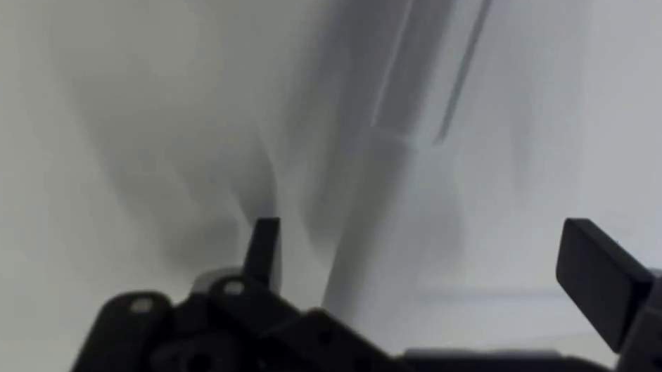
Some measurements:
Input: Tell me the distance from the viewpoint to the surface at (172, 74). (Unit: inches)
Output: It's about 5.1 in away.
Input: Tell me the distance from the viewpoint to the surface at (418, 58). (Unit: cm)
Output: That's 15.0 cm.
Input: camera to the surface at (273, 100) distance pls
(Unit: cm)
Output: Looks like 14.7 cm.
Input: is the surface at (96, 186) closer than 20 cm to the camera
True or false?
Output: True.
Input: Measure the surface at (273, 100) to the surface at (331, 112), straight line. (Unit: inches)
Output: roughly 0.8 in
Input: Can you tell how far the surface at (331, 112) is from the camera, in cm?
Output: Roughly 16.0 cm from the viewpoint.
